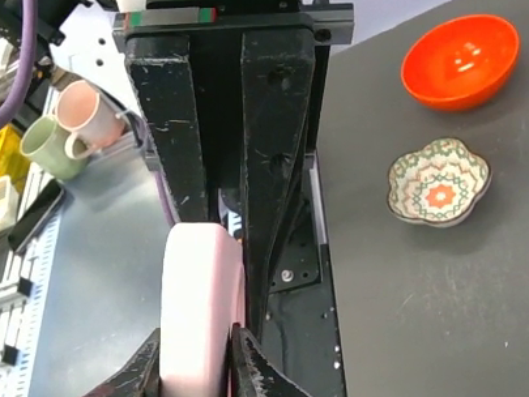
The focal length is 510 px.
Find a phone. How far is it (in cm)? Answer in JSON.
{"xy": [39, 212], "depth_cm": 92.7}
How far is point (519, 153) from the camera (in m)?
0.507
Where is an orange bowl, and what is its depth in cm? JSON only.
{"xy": [464, 62], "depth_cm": 56.7}
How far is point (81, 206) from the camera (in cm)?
88.2
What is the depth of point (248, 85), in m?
0.160
